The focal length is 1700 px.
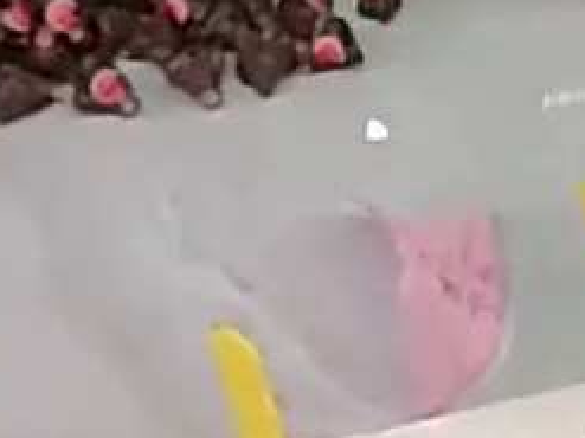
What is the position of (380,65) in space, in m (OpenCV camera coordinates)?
(0.032, -0.057, 0.630)

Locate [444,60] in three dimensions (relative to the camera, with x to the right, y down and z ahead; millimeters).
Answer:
(56, -59, 630)

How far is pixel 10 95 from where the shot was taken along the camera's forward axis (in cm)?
63.6

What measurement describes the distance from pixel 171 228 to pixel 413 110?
97mm

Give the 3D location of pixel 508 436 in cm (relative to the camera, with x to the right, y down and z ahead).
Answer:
(6.9, 7.0, 53.9)

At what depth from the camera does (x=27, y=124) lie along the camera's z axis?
631mm

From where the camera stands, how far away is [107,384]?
1.858ft

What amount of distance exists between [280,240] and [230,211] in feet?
0.073

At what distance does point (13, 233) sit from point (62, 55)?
0.241ft

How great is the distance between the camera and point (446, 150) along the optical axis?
0.605m

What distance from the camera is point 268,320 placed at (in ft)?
1.880

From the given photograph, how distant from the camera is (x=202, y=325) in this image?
57.6 cm

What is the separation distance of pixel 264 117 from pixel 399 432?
0.139 meters

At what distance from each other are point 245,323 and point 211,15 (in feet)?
0.420

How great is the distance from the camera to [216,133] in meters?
0.622

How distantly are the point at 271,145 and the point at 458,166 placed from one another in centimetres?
6.8

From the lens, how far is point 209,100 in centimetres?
62.9

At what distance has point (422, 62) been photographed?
2.067 ft
